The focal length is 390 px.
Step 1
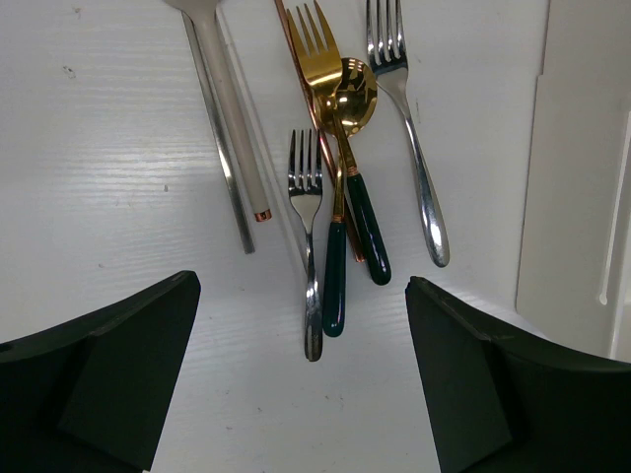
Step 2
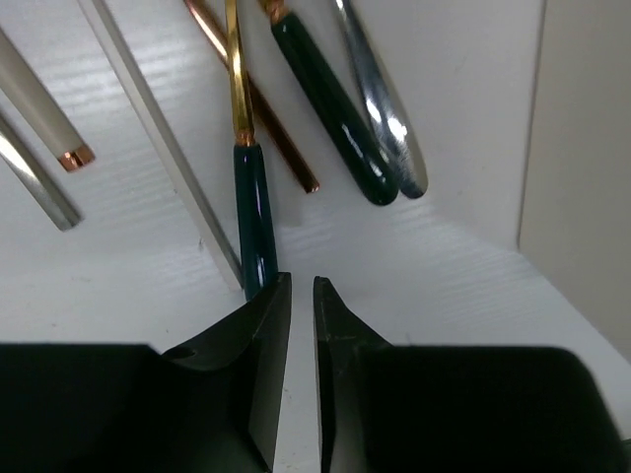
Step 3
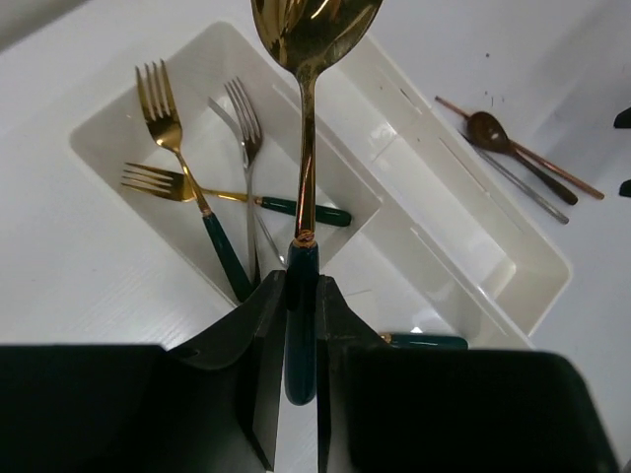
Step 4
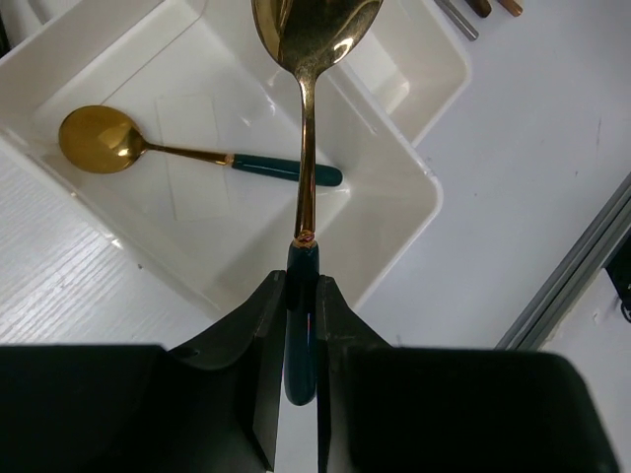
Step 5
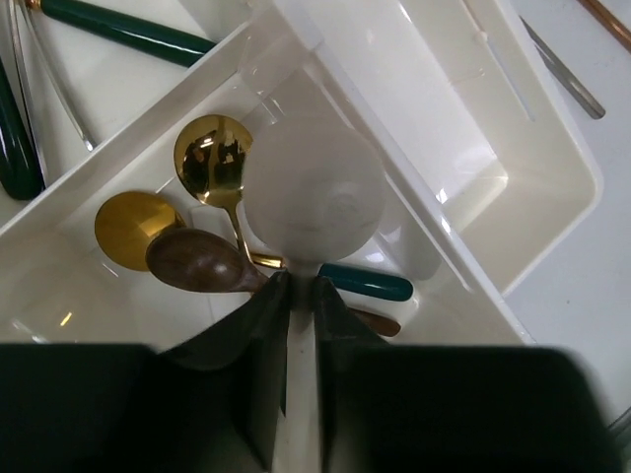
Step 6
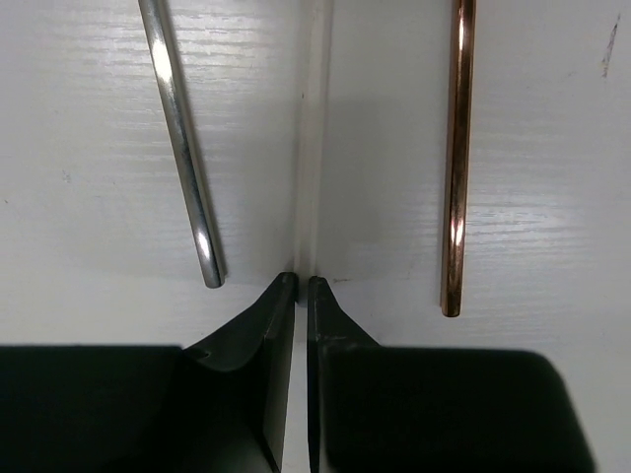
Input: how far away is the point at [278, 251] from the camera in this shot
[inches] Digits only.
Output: 5.7
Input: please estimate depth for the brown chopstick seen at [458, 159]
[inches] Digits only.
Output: 5.0
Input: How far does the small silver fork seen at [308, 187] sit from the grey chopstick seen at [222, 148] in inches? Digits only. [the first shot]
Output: 2.3
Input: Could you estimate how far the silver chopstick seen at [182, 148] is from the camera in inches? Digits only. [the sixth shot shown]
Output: 4.8
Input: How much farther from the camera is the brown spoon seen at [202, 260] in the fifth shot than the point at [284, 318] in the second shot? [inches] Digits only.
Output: 2.2
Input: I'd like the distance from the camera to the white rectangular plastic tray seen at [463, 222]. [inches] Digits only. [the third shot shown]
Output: 15.3
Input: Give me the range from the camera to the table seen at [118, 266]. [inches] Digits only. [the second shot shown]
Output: 6.6
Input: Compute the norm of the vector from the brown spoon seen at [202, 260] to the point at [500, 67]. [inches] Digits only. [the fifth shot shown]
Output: 7.0
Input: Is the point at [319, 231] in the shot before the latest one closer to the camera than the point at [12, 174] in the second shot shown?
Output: Yes
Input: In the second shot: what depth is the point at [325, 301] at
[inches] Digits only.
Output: 4.4
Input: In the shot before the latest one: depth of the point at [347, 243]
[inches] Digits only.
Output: 4.7
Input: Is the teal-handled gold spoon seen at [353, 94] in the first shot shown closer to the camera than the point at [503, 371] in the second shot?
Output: No
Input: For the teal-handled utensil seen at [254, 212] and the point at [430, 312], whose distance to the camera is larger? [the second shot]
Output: point at [430, 312]
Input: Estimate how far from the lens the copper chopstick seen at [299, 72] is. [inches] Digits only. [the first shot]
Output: 9.5
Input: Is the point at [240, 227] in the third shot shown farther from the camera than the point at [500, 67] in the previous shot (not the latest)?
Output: Yes
